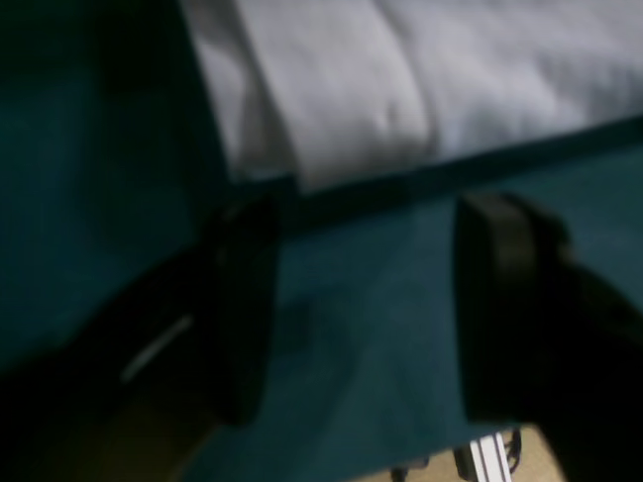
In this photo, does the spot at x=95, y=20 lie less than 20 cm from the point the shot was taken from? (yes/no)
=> yes
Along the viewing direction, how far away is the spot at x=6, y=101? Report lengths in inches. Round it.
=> 5 in
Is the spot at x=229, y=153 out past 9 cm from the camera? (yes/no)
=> yes
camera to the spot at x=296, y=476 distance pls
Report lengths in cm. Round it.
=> 13 cm
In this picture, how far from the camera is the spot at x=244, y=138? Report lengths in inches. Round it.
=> 4 in
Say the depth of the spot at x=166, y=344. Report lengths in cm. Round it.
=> 8 cm
